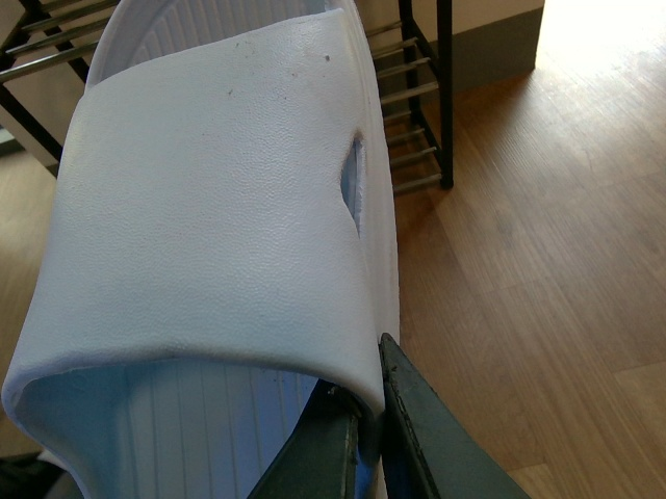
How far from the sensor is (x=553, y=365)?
0.522 metres

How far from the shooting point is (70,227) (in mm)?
86

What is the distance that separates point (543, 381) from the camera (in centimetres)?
51.5

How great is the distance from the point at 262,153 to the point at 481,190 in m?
0.664

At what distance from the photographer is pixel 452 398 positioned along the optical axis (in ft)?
1.723

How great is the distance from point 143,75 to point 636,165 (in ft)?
2.494

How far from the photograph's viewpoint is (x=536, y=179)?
67.5cm

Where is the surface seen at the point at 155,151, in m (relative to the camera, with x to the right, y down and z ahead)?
(-0.039, -0.023, 0.091)

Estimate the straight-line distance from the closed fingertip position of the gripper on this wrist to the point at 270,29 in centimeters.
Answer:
8.3

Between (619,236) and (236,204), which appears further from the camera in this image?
(619,236)

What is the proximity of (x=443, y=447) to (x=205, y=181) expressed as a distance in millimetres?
65

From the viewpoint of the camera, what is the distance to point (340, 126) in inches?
3.68

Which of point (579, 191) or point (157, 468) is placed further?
point (579, 191)

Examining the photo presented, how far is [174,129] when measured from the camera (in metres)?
0.093

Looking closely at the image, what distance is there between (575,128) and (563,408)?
48.7 centimetres

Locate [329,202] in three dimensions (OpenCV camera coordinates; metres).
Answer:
(-0.001, -0.010, 0.084)

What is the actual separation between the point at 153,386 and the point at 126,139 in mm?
72

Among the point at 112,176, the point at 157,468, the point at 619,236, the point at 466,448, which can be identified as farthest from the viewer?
the point at 619,236

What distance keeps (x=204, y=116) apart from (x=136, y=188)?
22 mm

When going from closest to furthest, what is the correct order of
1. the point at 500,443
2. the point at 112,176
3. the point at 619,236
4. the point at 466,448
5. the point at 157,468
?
the point at 466,448
the point at 112,176
the point at 157,468
the point at 500,443
the point at 619,236

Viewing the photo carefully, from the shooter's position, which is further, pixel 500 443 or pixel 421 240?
pixel 421 240

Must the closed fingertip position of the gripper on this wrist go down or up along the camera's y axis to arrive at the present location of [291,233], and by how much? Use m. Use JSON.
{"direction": "up", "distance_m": 0.026}

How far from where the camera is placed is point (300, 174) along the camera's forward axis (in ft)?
0.274

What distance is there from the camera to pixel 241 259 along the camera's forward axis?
0.074 meters

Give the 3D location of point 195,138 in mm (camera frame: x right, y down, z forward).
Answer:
(-30, -25, 90)

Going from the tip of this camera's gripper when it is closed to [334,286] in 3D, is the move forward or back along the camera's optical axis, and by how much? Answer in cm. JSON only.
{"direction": "back", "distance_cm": 2.4}

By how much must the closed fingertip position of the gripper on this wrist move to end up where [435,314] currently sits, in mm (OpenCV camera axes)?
(138, 64, 490)
